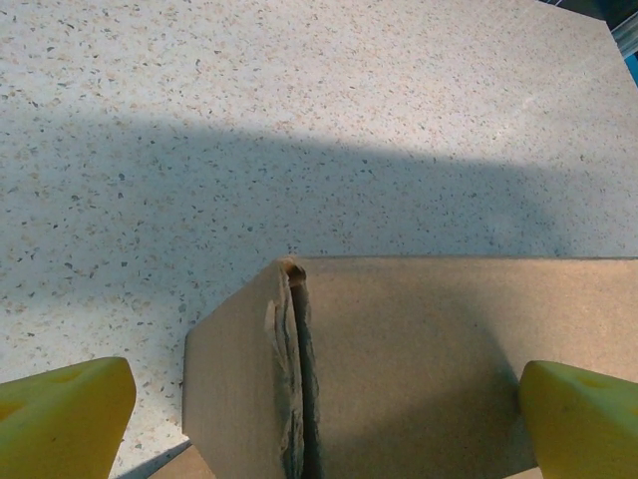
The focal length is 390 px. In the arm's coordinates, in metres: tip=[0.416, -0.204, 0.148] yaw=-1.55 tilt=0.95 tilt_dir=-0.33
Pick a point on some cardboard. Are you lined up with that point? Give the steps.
Cardboard: pixel (344, 366)
Spot straight below the gripper: (324, 381)
Offset right in the image ~ -0.005 m (measured parallel to the ground, though from here the point appears right of the landing spot)
Offset up in the image ~ 0.001 m
Image right, in the arm's axes = (cos(yaw), sin(yaw)) = (cos(-1.55), sin(-1.55)) = (0.021, -1.000)
Image up, in the arm's axes = (-sin(yaw), cos(yaw)) = (1.000, 0.021)
Move = offset right * image right + offset up * image up = -0.005 * (0.021, -1.000) + 0.001 * (1.000, 0.021) = (0.001, 0.005) m
Target = tip + move = (0.416, -0.204) + (0.001, 0.005) = (0.417, -0.199) m
Distance to move = sqrt(0.001**2 + 0.005**2) = 0.005 m
Lined up (within 0.02 m)? 0.005 < 0.02, so yes
